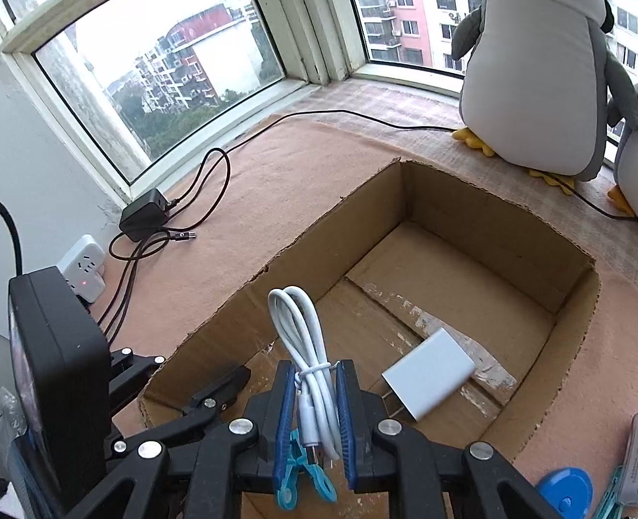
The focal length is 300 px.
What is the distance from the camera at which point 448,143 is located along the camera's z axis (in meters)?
0.32

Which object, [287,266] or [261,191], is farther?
[261,191]

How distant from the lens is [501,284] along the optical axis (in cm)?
19.5

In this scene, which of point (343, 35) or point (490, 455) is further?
point (343, 35)

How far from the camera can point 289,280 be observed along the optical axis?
204 mm

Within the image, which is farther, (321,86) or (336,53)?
(321,86)

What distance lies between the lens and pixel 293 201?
1.032 feet

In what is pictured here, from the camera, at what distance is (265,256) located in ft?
0.91

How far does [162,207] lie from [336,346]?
11.85 inches

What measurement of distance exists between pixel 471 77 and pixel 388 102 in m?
0.18

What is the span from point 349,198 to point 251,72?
430mm

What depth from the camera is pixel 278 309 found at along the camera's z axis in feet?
0.45

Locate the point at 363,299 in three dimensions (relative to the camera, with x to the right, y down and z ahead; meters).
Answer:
(0.033, 0.030, 0.222)

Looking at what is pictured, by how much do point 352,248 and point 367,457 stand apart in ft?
0.57

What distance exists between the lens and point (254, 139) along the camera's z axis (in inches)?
17.05

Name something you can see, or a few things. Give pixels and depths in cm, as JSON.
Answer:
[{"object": "box", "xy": [478, 201], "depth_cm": 18.3}, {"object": "charger", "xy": [429, 374], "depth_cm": 15.3}]

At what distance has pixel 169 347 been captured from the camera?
0.811ft

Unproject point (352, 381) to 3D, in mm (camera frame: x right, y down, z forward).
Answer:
(12, 42, 99)
